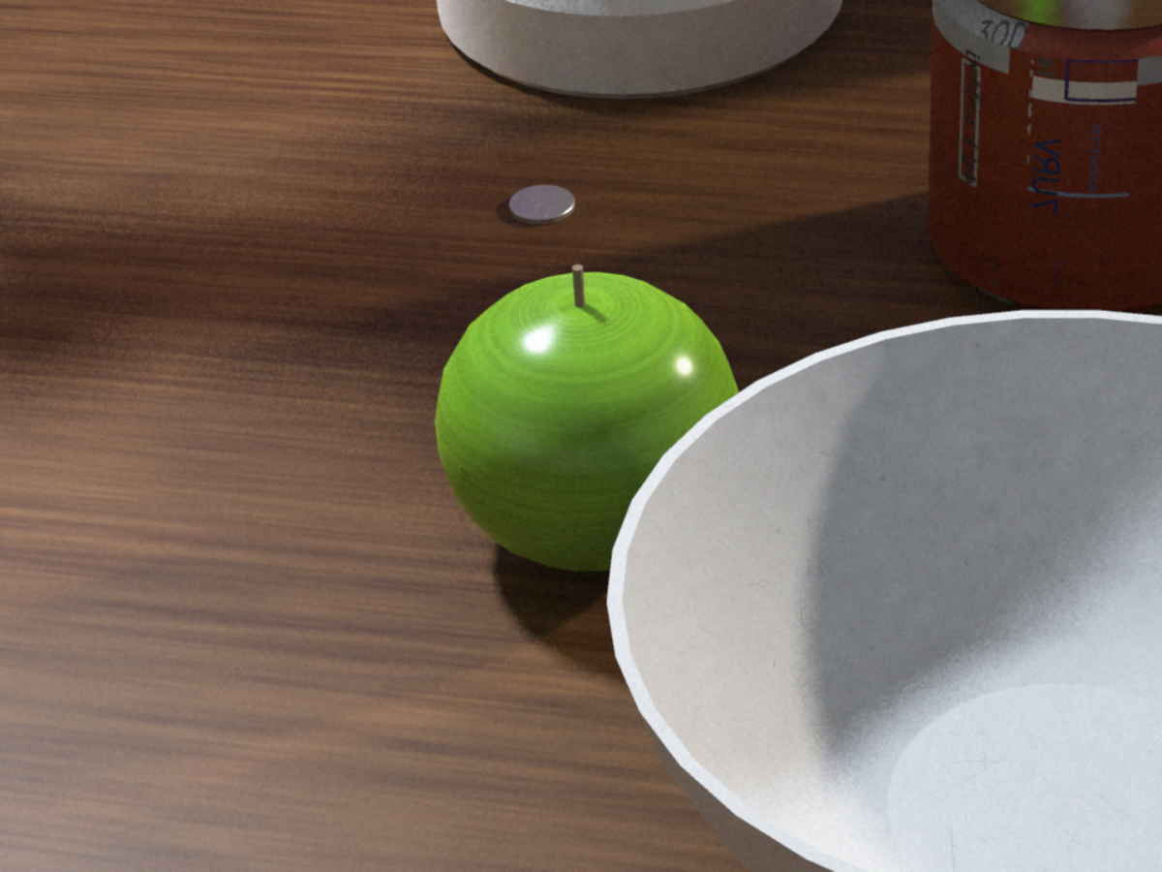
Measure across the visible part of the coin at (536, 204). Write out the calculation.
Physical size: about 1.9 cm
Endpoints: (509, 204), (574, 204)
Apparent size = 574 - 509 = 65 px
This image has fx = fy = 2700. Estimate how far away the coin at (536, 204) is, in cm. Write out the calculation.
Distance = focal length * physical size / apparent size = 2700 * 1.9 / 65 = 78.9 cm
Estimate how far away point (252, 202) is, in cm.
80.4
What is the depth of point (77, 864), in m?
0.585
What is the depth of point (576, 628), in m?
0.639
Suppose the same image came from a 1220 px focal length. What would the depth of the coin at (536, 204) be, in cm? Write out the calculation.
Distance = focal length * physical size / apparent size = 1220 * 1.9 / 65 = 35.7 cm
